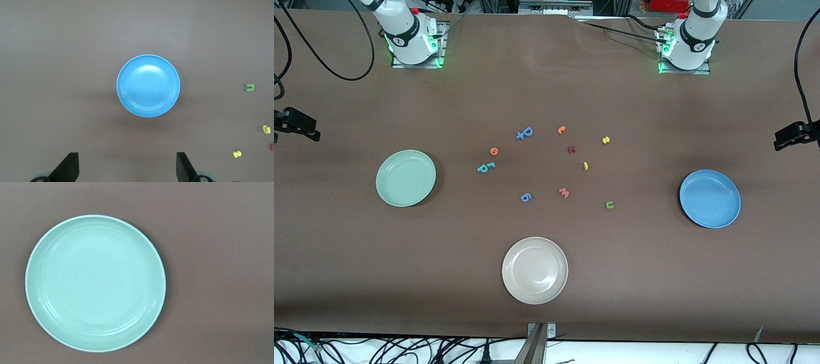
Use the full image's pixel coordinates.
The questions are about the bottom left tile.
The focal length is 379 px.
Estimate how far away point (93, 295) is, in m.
0.552
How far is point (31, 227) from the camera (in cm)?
54.6
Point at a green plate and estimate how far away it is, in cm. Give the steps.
Location: (95, 282)
Edges: (24, 284), (166, 284)
Apparent span = 166 − 24 = 142 px
True span ≈ 19.9 cm
Distance from the camera = focal length × true span / apparent span = 379 × 19.9 / 142 = 53.1 cm
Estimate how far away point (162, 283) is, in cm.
52.7
